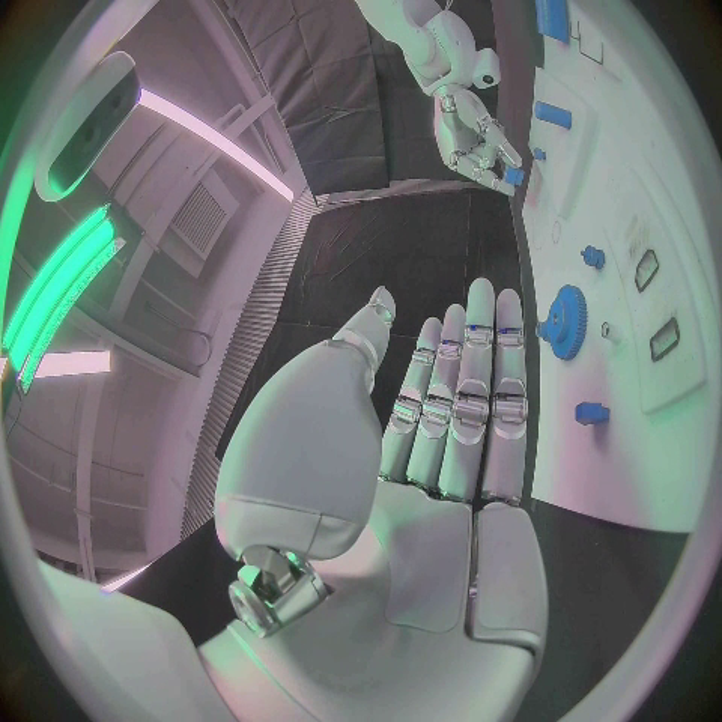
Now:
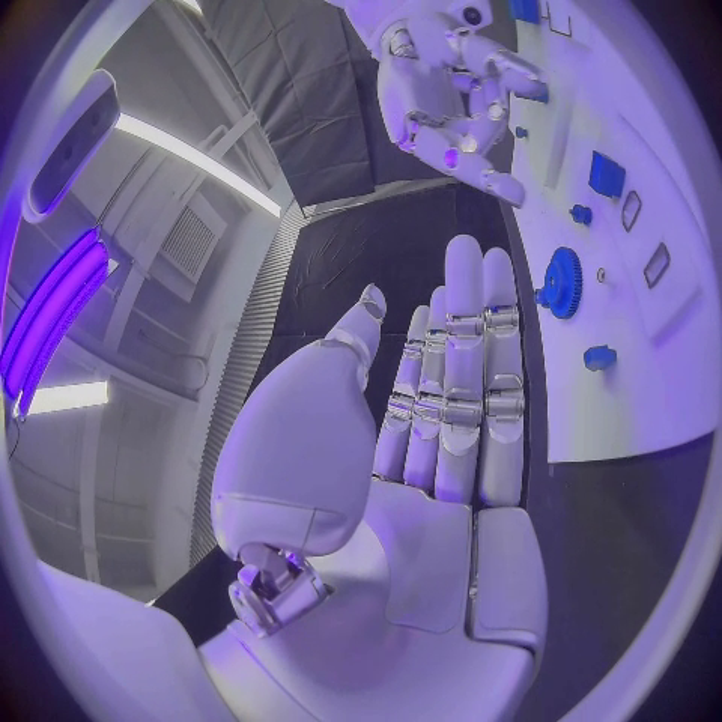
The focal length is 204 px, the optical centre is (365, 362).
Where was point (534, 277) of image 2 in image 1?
[539, 306]
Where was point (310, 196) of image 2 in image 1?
[324, 185]
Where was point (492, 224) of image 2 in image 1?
[504, 237]
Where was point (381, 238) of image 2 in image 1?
[392, 236]
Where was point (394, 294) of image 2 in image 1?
[403, 294]
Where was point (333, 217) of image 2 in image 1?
[345, 208]
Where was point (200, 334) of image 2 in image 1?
[206, 311]
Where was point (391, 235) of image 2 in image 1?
[402, 234]
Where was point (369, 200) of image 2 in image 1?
[383, 195]
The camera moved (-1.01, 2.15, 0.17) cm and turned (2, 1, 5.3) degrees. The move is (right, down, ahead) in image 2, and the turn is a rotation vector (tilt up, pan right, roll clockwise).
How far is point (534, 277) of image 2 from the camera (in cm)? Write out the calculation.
Match in image 1: (539, 306)
Lens distortion: too large to triangulate
Estimated depth ≈ 22.2 cm
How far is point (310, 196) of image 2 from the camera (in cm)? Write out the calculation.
Match in image 1: (324, 185)
Lens distortion: too large to triangulate
Estimated depth ≈ 124.3 cm
